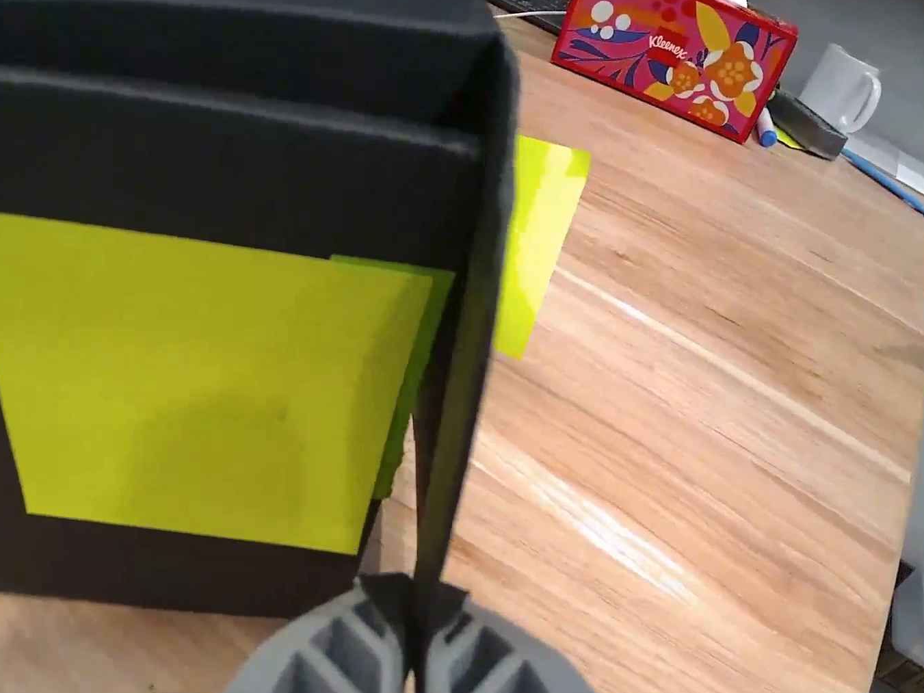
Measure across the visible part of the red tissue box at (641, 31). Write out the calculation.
Actual span: about 22.5 cm
Endpoints: (570, 1), (774, 87)
Span in the image = sqrt((774 - 570)^2 + (87 - 1)^2) = 221 px
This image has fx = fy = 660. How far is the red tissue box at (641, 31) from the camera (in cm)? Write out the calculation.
Depth = focal length * actual span / span in the image = 660 * 22.5 / 221 = 67.2 cm
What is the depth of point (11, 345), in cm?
11.7
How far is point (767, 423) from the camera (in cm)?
32.8
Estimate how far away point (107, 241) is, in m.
0.10
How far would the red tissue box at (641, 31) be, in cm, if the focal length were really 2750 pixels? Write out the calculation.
Depth = focal length * actual span / span in the image = 2750 * 22.5 / 221 = 280.0 cm
